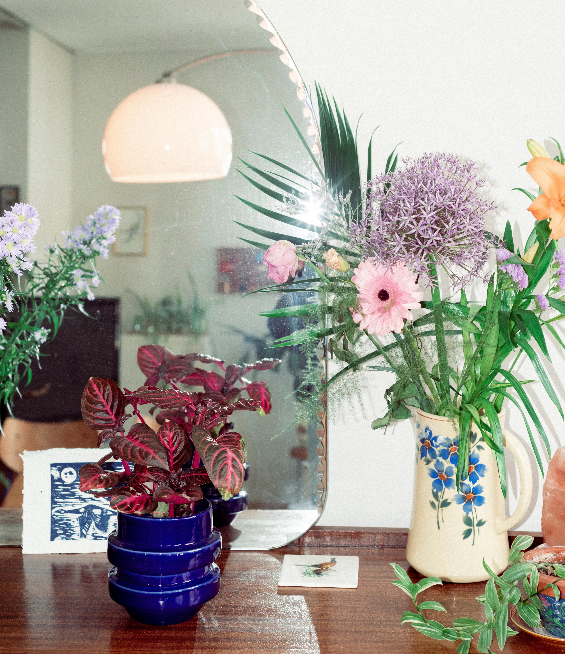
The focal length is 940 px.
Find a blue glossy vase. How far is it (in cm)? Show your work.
Pixel: (164, 565)
Edges: (118, 603), (211, 524)
Size in the image = √((211 - 118)² + (603 - 524)²) = 122 px
Actual size ≈ 14.3 cm
Depth = focal length · actual size / size in the image = 940 · 14.3 / 122 = 110.2 cm
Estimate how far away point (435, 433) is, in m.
1.213
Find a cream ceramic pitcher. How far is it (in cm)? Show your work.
Pixel: (461, 509)
Edges: (456, 423), (462, 583)
Size in the image = √((462 - 456)² + (583 - 423)²) = 160 px
Actual size ≈ 20.6 cm
Depth = focal length · actual size / size in the image = 940 · 20.6 / 160 = 121.0 cm
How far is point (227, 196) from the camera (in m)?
1.357
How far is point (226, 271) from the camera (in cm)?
136.3
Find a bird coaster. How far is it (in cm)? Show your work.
Pixel: (319, 571)
Edges: (281, 570), (358, 571)
Size in the image = √((358 - 281)² + (571 - 570)²) = 77 px
Actual size ≈ 10.4 cm
Depth = focal length · actual size / size in the image = 940 · 10.4 / 77 = 127.0 cm
